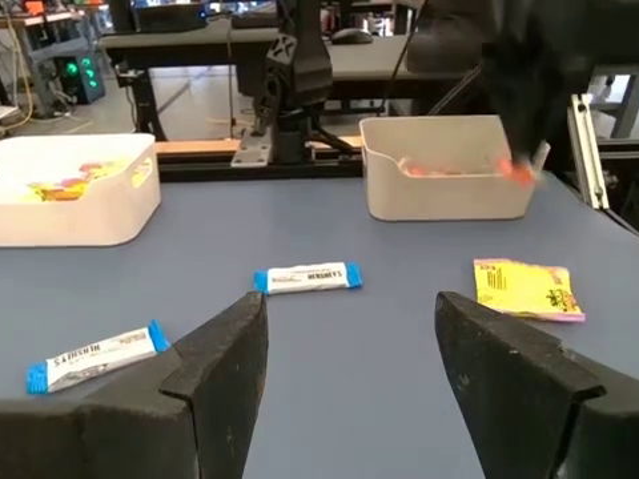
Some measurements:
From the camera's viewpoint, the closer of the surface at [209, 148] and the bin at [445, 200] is the bin at [445, 200].
